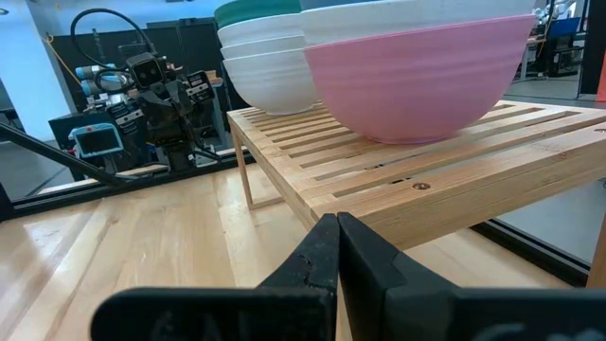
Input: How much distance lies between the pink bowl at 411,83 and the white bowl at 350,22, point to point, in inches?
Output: Best guess: 1.9 in.
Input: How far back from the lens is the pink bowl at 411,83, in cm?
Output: Close to 17.3 cm.
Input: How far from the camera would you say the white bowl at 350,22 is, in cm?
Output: I'd say 17.5 cm.
